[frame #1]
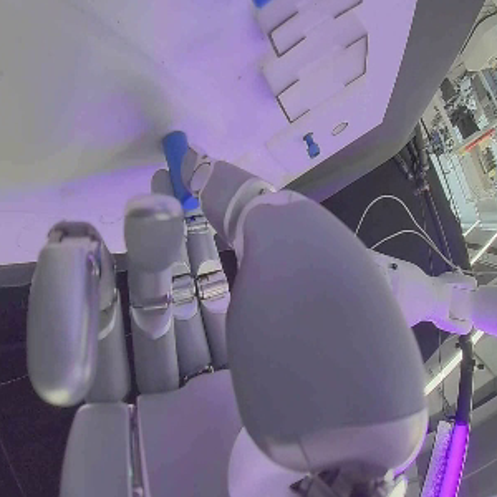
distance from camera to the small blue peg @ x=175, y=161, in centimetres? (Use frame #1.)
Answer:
Estimated at 12.6 centimeters.
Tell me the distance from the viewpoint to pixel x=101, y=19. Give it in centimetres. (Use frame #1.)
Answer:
Pixel x=101, y=19 sits about 5.9 centimeters away.
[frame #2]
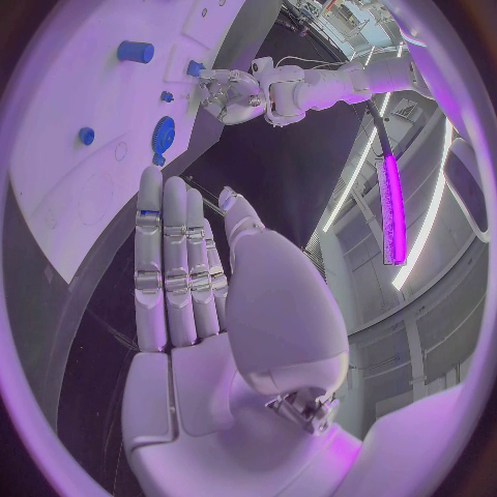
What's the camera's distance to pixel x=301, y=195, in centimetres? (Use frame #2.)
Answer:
About 112.1 centimeters from the camera.
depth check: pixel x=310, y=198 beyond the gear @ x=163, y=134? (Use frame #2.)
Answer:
yes
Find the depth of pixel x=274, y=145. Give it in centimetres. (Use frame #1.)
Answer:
Maybe 21.7 centimeters.
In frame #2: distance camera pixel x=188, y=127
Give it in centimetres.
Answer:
Roughly 30.6 centimeters from the viewpoint.
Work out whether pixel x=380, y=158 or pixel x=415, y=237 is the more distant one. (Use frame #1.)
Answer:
Pixel x=415, y=237 is the more distant one.
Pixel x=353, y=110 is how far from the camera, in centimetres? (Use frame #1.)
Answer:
About 22.0 centimeters.
